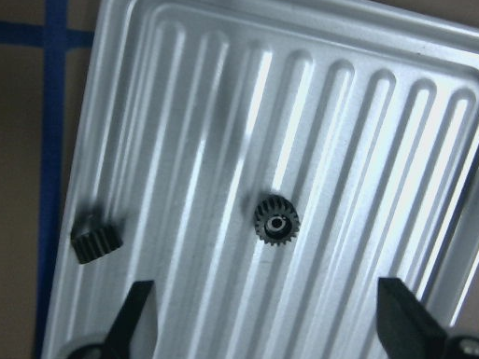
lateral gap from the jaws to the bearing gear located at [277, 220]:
Right 1.0 centimeters
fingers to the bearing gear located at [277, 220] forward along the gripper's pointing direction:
5.3 centimeters
